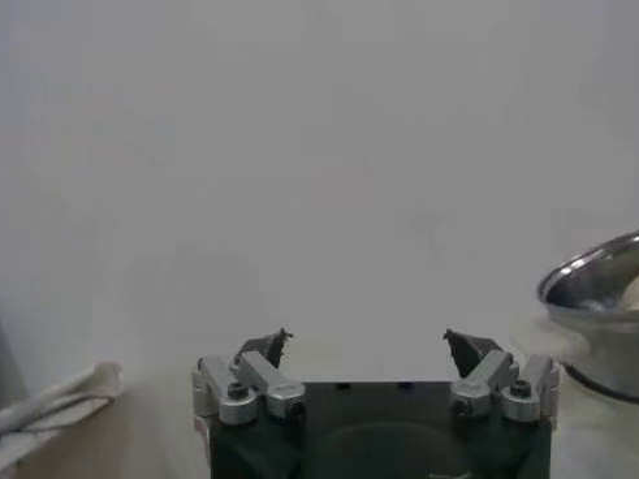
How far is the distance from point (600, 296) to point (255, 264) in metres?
0.468

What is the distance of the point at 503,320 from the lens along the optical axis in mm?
638

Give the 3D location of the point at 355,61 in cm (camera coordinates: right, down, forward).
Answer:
(5.6, -26.8, 65.0)

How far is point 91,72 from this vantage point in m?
0.716

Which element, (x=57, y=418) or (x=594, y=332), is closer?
(x=594, y=332)

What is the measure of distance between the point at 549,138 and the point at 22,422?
0.883 metres

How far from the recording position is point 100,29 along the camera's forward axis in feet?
2.333

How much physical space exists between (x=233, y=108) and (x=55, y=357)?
51.5 centimetres

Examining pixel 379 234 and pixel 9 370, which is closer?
pixel 379 234

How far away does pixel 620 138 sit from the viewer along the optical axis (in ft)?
2.015

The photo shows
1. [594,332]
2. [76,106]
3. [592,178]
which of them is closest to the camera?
[594,332]

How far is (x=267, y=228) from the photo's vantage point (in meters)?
0.677

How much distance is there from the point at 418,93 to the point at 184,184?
390 millimetres

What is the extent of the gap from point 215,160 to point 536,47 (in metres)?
0.513

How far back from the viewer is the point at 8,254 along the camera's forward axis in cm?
75.1

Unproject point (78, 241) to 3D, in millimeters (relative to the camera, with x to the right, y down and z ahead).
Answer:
(-396, 4, 728)

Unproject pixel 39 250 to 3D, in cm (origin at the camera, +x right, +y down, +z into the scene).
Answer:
(-46.8, 1.9, 74.2)

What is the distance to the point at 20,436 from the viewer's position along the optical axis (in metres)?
0.608

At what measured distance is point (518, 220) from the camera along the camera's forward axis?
0.631 meters

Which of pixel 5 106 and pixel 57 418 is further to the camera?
pixel 5 106

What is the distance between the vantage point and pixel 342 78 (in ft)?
2.144

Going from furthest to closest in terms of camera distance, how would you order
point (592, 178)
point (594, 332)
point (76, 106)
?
point (76, 106) > point (592, 178) > point (594, 332)

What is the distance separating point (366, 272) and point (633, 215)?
0.410m
